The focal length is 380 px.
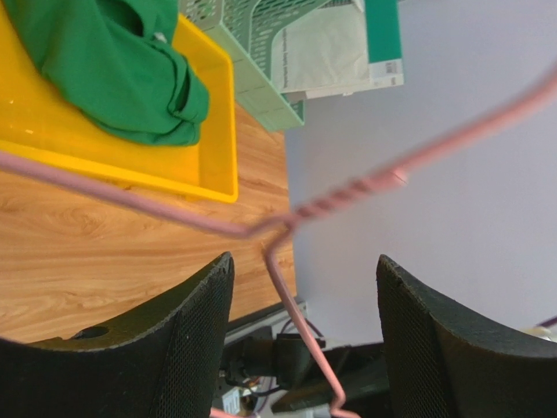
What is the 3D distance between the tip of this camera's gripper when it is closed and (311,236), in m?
0.789

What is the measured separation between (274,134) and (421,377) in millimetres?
850

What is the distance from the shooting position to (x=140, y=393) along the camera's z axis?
0.215ft

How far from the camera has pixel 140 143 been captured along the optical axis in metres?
0.494

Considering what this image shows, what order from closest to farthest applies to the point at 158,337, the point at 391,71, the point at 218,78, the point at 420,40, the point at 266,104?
the point at 158,337 < the point at 218,78 < the point at 391,71 < the point at 266,104 < the point at 420,40

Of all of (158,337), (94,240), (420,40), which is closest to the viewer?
(158,337)

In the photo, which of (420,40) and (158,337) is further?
(420,40)

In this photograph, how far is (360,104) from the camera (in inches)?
36.00

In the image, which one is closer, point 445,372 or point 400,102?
point 445,372

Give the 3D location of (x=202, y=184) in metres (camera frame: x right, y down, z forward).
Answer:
(-0.120, -0.039, 0.608)

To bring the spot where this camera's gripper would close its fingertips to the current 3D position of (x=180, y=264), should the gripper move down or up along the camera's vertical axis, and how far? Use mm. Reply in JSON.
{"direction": "down", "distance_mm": 60}

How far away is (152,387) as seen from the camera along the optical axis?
7.0 cm

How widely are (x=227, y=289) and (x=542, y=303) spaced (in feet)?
2.730

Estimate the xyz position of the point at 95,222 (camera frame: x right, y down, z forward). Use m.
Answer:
(-0.206, 0.015, 0.439)

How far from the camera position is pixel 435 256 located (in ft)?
2.677

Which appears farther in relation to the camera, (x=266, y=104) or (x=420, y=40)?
(x=420, y=40)

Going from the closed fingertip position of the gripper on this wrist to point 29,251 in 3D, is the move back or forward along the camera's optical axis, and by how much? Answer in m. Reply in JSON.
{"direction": "forward", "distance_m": 0.222}

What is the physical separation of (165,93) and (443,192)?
2.037 feet

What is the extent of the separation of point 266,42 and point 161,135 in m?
0.329

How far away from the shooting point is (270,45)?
72.6cm

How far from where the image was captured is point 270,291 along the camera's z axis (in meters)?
0.797

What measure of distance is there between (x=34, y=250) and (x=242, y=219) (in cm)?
39.4

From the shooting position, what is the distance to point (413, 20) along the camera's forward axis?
2.885 ft

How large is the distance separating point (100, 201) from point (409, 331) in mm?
428

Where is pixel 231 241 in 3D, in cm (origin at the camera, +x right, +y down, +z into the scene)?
(-8.4, 5.8, 68.6)

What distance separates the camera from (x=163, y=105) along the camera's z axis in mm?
502

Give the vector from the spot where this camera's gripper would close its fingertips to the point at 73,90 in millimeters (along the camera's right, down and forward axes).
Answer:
(-215, -139, 243)
